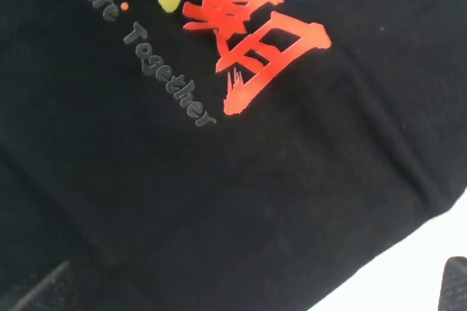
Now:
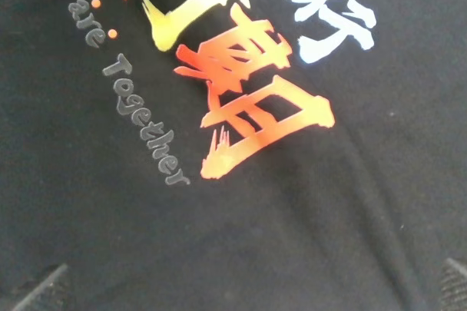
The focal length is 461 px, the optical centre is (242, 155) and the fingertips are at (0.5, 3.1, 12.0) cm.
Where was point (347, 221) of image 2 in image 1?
[356, 129]
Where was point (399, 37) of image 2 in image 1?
out of view
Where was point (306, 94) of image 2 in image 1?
[302, 23]
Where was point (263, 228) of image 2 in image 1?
[286, 149]
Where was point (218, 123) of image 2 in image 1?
[230, 65]
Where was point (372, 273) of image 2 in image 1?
[386, 170]
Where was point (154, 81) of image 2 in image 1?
[168, 41]
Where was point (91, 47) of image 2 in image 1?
[109, 21]
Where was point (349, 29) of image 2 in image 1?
out of view
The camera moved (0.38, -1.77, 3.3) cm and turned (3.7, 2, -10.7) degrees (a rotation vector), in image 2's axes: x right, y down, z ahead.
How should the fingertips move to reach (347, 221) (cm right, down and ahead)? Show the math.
In image 1: (356, 129)
Lens distortion: small
With the camera's turn undone = (356, 129) rotated by (-3.7, -2, 10.7) degrees = (339, 179)
Parallax in y = 179 - 221 = -42 px
Pixels from centre = 179 - 155 = 24 px
Depth = (focal length * move down - pixels from centre * move ahead) / parallax = (461 * (-1.77) - 24 * 3.3) / (-42) = (-815.97 - 79.2) / (-42) = -895.17 / (-42) = 21.3 cm
Right of the camera = (x - centre x) * depth / focal length = (347 - 242) * 21.3 / 461 = 4.9 cm
Down from the camera = (y - centre y) * depth / focal length = (221 - 155) * 21.3 / 461 = 3.0 cm
From the fingertips = (right, down, depth) - fingertips = (4.9, 3.0, 21.3) - (0.5, 3.1, 12.0) = (4.4, -0.1, 9.3) cm
Between the fingers? no
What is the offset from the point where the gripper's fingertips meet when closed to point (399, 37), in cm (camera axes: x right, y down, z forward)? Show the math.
In image 1: out of view, so can't triangulate
Depth by eye ~ 21.3 cm
Right of the camera = (x - centre x) * depth / focal length = (399 - 242) * 21.3 / 461 = 7.3 cm
Down from the camera = (y - centre y) * depth / focal length = (37 - 155) * 21.3 / 461 = -5.5 cm
From the fingertips = (right, down, depth) - fingertips = (7.3, -5.5, 21.3) - (0.5, 3.1, 12.0) = (6.8, -8.6, 9.3) cm
Between the fingers? no
